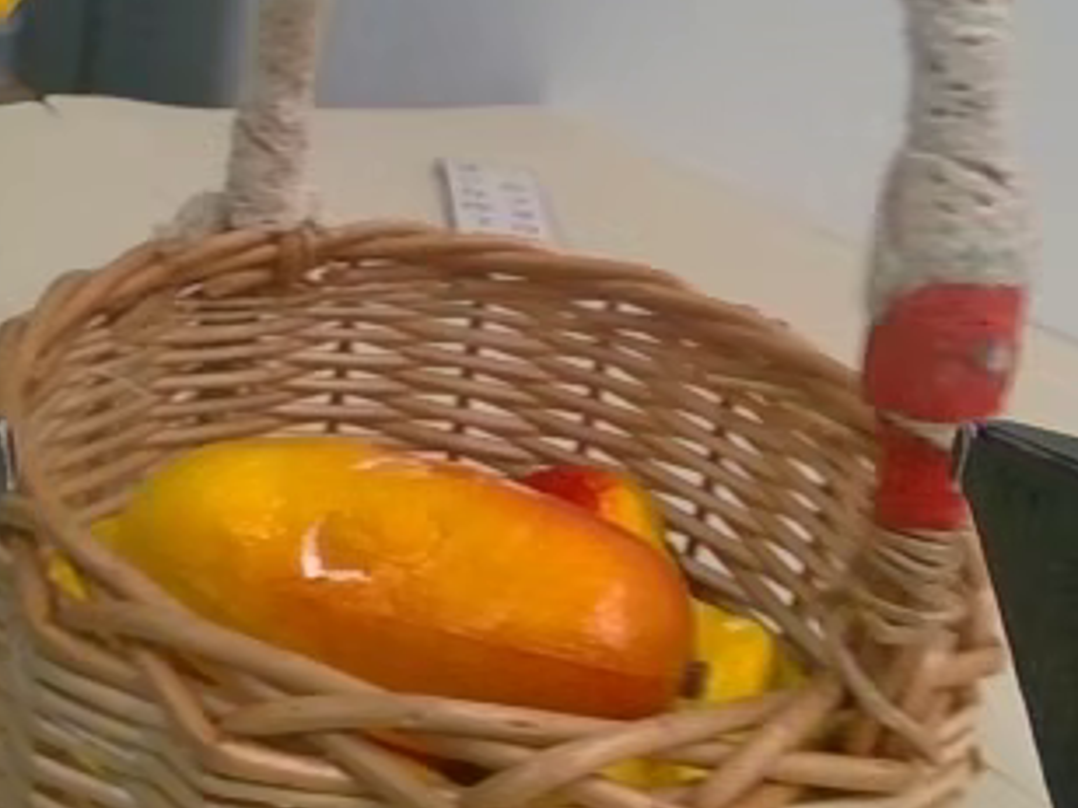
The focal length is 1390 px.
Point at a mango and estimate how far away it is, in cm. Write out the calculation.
Location: (407, 571)
Edges: (133, 498), (687, 649)
Size in pixels = √((687 − 133)² + (649 − 498)²) = 574 px
Real size ≈ 10.8 cm
Distance from the camera = focal length × real size / size in pixels = 1390 × 10.8 / 574 = 26.2 cm
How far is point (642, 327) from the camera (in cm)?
35.9
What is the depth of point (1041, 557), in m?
0.090
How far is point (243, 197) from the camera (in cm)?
33.2
